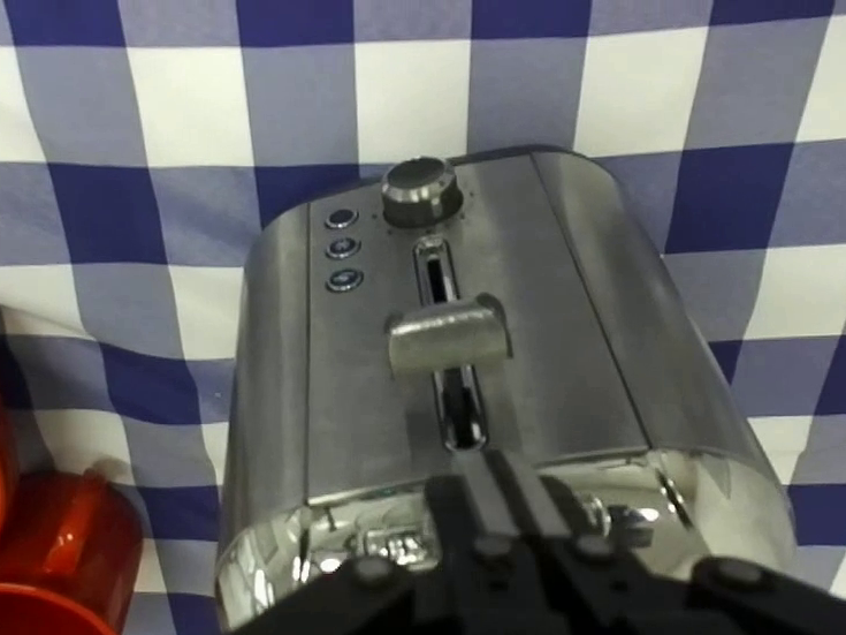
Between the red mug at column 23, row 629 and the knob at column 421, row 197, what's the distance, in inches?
11.6 in.

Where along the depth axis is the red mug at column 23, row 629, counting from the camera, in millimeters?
418 mm.

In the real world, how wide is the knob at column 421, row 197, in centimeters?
2.4 cm.

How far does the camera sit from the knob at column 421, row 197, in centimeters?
26.6 cm.

